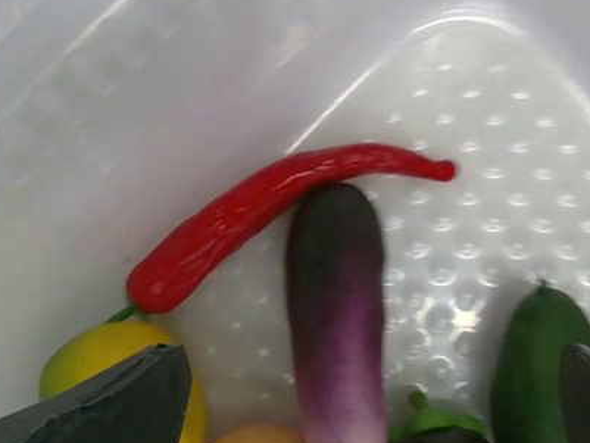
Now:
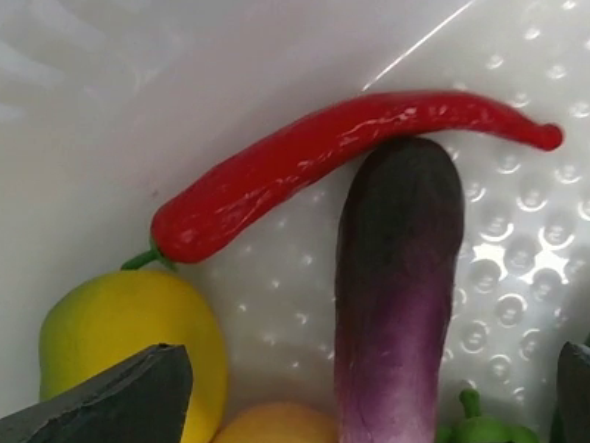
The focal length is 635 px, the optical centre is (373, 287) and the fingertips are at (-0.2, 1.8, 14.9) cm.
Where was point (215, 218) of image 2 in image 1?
[179, 270]
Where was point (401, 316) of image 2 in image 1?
[341, 322]
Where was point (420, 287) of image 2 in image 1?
[353, 297]
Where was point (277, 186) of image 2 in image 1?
[228, 236]
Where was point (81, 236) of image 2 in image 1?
[66, 301]
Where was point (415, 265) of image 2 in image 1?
[346, 279]
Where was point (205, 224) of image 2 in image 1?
[171, 276]
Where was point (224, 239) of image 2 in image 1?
[189, 286]
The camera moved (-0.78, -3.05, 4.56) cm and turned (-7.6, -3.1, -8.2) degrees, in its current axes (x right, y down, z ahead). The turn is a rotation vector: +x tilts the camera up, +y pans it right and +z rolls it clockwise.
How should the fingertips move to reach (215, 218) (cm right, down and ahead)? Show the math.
Match in image 1: (179, 270)
Lens distortion: small
Without the rotation = (179, 270) rotated by (7.6, 3.1, 8.2) degrees = (224, 161)
Shift in y = 161 - 218 = -57 px
Pixels from centre = 161 - 287 = -126 px
Depth = (focal length × move down - pixels from centre × move ahead) / shift = (635 × (-3.05) - (-126) × 4.56) / (-57) = (-1936.75 - (-574.56)) / (-57) = -1362.19 / (-57) = 23.9 cm
Right of the camera = (x - centre x) × depth / focal length = (215 - 373) × 23.9 / 635 = -5.9 cm
Down from the camera = (y - centre y) × depth / focal length = (218 - 287) × 23.9 / 635 = -2.6 cm
Offset = (right, down, depth) - fingertips = (-5.9, -2.6, 23.9) - (-0.2, 1.8, 14.9) = (-5.7, -4.4, 9.0) cm
Between the fingers? no
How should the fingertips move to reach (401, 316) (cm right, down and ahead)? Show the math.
Match in image 1: (341, 322)
Lens distortion: small
Without the rotation = (341, 322) rotated by (7.6, 3.1, 8.2) degrees = (377, 235)
Shift in y = 235 - 316 = -81 px
Pixels from centre = 235 - 287 = -52 px
Depth = (focal length × move down - pixels from centre × move ahead) / shift = (635 × (-3.05) - (-52) × 4.56) / (-81) = (-1936.75 - (-237.12)) / (-81) = -1699.63 / (-81) = 21.0 cm
Right of the camera = (x - centre x) × depth / focal length = (401 - 373) × 21.0 / 635 = 0.9 cm
Down from the camera = (y - centre y) × depth / focal length = (316 - 287) × 21.0 / 635 = 1.0 cm
Offset = (right, down, depth) - fingertips = (0.9, 1.0, 21.0) - (-0.2, 1.8, 14.9) = (1.1, -0.8, 6.1) cm
Between the fingers? no
